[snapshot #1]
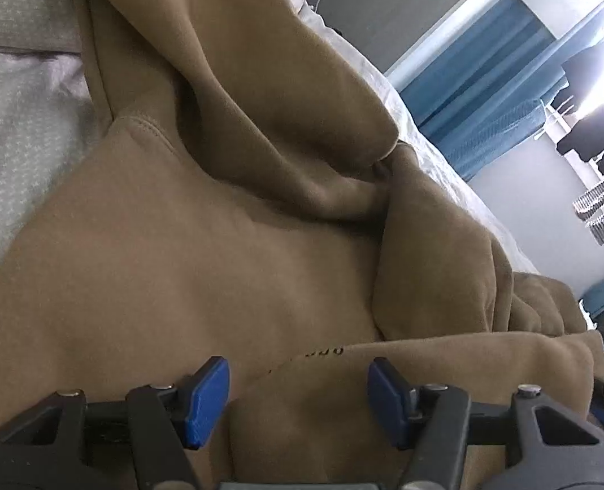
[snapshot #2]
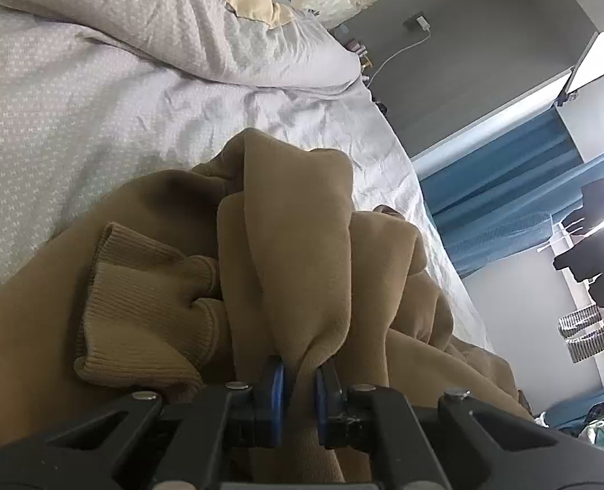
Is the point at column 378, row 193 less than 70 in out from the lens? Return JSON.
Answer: {"estimate": true}
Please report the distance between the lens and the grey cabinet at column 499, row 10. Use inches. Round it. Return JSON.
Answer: {"estimate_in": 52}
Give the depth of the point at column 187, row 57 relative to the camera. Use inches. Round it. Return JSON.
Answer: {"estimate_in": 14}
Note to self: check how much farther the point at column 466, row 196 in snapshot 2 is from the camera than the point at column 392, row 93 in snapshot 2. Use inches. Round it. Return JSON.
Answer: {"estimate_in": 26}
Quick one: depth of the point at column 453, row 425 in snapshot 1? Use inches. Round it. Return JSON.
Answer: {"estimate_in": 3}
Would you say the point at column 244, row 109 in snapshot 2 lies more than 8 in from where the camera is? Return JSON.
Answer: {"estimate": true}
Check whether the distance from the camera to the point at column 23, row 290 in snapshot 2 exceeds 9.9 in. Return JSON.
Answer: {"estimate": false}
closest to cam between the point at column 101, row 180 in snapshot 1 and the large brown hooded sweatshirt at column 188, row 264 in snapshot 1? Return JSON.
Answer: {"estimate": "point at column 101, row 180 in snapshot 1"}
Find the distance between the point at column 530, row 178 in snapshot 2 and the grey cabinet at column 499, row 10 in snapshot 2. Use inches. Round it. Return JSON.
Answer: {"estimate_in": 40}
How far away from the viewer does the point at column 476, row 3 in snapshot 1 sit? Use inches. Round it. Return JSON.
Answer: {"estimate_in": 55}
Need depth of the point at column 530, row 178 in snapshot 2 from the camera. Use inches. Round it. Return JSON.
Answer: {"estimate_in": 80}
